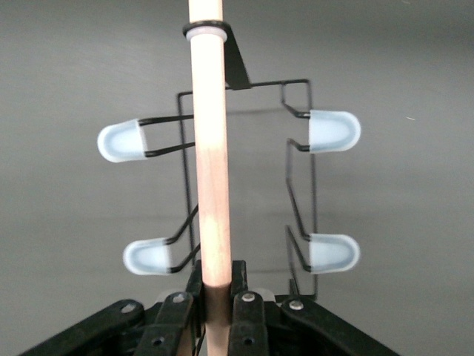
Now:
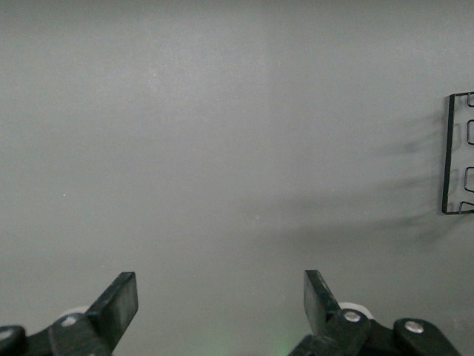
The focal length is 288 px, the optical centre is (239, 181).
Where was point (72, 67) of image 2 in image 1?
out of view
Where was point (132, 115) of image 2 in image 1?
out of view
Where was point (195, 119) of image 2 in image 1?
[54, 175]
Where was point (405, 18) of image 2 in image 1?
[329, 79]
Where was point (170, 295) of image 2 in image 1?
out of view
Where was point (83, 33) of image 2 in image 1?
out of view
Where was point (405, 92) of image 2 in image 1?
[324, 168]
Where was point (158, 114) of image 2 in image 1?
[3, 165]
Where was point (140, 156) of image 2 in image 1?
out of view
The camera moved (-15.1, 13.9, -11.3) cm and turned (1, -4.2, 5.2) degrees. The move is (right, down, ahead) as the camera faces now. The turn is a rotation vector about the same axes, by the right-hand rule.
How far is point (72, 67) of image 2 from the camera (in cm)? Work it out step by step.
In image 1: out of view, so can't triangulate
Depth: about 52.7 cm
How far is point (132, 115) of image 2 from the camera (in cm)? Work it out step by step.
In image 1: out of view, so can't triangulate
Depth: about 54.1 cm
